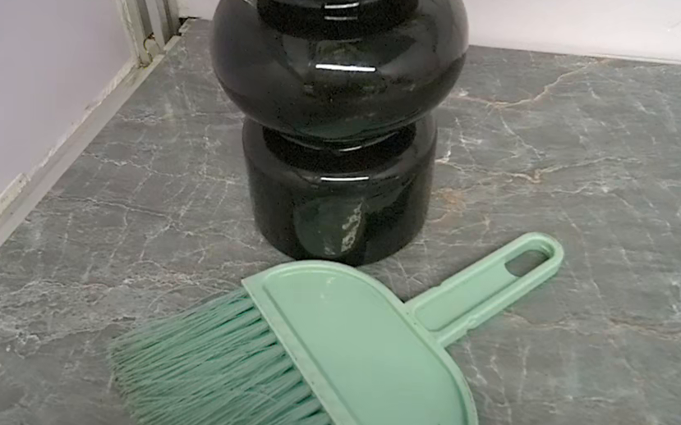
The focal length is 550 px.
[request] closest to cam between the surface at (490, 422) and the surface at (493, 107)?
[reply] surface at (490, 422)
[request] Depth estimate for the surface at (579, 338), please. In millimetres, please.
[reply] 237
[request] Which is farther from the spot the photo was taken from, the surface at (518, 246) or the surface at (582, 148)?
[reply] surface at (582, 148)
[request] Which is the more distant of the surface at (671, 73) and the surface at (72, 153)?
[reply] surface at (671, 73)
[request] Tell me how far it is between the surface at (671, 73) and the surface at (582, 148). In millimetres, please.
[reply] 105
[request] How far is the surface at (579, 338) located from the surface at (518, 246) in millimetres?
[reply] 50
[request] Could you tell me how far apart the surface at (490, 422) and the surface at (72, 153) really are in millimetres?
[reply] 270
